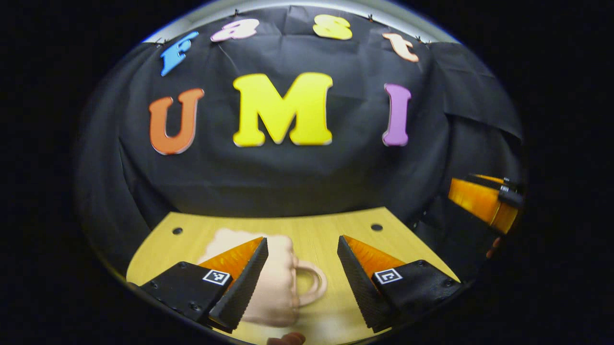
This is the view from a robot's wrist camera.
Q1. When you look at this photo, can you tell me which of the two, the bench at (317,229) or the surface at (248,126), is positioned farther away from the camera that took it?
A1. The bench at (317,229)

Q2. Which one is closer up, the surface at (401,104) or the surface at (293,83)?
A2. The surface at (293,83)

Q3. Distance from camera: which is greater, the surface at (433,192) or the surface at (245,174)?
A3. The surface at (433,192)

